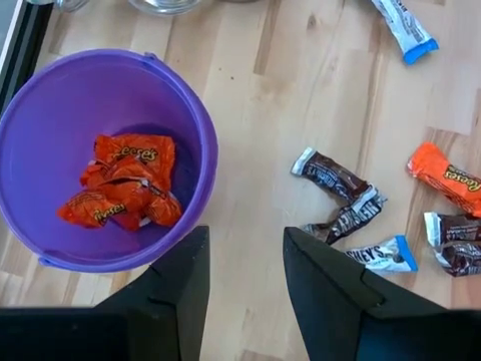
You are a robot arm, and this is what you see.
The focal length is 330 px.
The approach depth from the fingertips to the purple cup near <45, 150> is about 0.150 meters.
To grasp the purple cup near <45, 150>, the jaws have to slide left.
